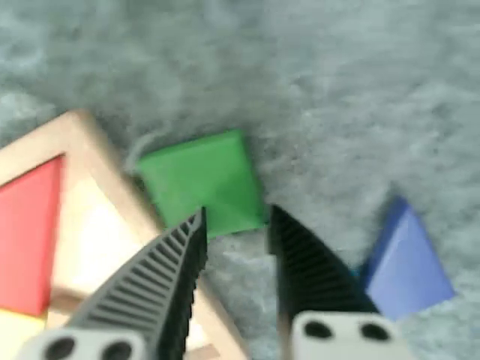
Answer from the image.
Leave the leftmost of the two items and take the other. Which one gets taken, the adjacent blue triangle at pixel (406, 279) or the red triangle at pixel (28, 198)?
The adjacent blue triangle.
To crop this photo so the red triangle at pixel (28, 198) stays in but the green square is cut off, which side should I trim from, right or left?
Right.
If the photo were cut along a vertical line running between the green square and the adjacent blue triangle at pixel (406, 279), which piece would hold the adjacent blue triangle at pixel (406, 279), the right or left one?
Right.
